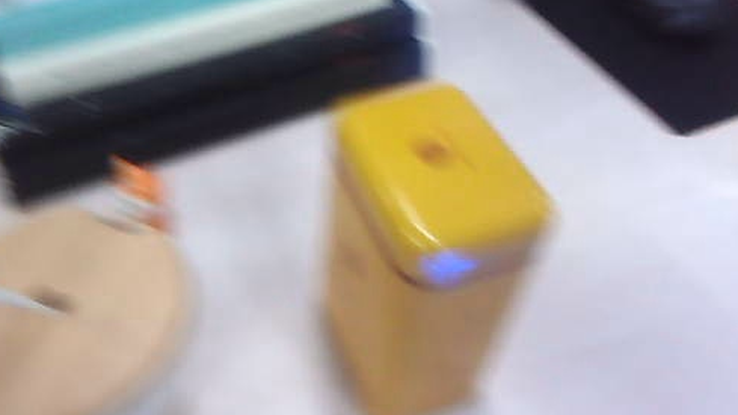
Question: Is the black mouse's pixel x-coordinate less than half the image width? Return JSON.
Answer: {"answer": "no"}

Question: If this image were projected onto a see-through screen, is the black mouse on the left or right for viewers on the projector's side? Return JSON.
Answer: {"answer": "right"}

